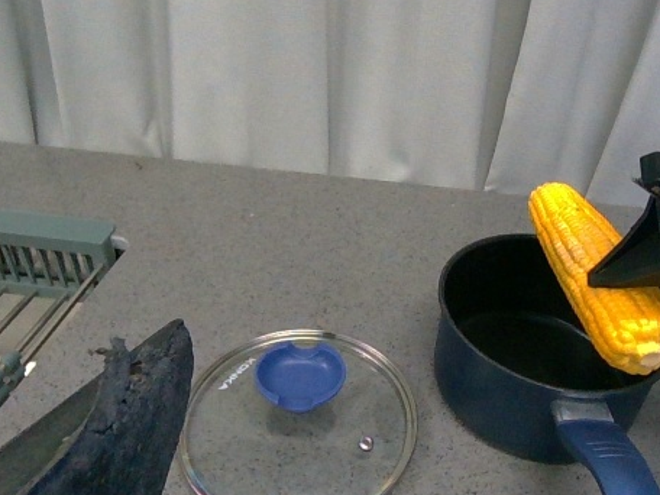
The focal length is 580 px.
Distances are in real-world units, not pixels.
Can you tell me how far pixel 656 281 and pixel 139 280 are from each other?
0.448 meters

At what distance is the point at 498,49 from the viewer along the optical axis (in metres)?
0.618

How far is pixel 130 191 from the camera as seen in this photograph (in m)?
0.700

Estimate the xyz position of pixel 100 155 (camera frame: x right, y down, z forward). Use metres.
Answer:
(-0.298, -0.120, 0.774)

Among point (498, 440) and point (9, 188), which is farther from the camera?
point (9, 188)

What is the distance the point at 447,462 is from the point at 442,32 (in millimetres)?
436

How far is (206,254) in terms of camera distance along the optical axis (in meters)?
0.600

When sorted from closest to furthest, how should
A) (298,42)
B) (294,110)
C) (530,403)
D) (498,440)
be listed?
(530,403)
(498,440)
(298,42)
(294,110)

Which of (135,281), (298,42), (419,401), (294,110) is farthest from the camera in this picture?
(294,110)

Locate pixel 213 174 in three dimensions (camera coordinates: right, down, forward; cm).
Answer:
(-14.5, -9.2, 73.7)

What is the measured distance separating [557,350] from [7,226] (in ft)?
1.853

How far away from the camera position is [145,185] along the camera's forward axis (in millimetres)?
712

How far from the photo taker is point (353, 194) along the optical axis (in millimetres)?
699

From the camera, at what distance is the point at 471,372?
0.386 metres

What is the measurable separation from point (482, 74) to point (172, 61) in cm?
36.0

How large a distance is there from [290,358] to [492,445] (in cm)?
15.7

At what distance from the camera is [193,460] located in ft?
1.308

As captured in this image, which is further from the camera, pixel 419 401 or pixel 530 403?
pixel 419 401

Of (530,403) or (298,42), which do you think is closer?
(530,403)

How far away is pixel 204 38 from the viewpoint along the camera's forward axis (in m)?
0.665

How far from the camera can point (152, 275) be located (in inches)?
22.53

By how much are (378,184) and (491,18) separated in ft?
0.771

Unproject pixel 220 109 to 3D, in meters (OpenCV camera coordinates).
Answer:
(-0.133, -0.169, 0.714)
